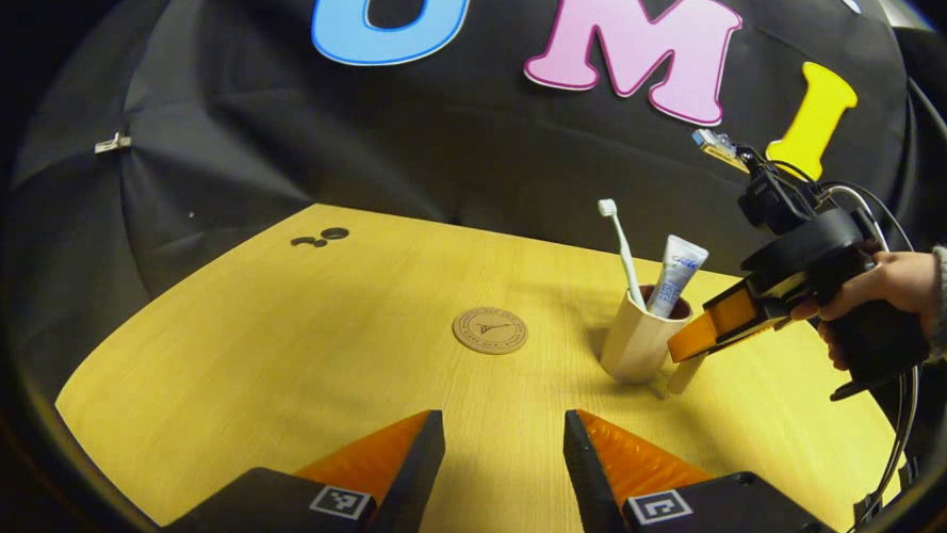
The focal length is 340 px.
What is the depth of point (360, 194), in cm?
62.9
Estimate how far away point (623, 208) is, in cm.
60.4
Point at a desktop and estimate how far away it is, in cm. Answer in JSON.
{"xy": [257, 353], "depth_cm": 27.9}
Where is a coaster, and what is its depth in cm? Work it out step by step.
Pixel: (490, 329)
Edges: (453, 330), (527, 330)
Size in the image = 527 − 453 = 74 px
Physical size ≈ 9.1 cm
Depth = focal length × physical size ÷ size in the image = 340 × 9.1 ÷ 74 = 41.8 cm
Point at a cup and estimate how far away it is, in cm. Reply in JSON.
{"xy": [634, 343], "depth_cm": 33.0}
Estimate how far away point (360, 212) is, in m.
0.66
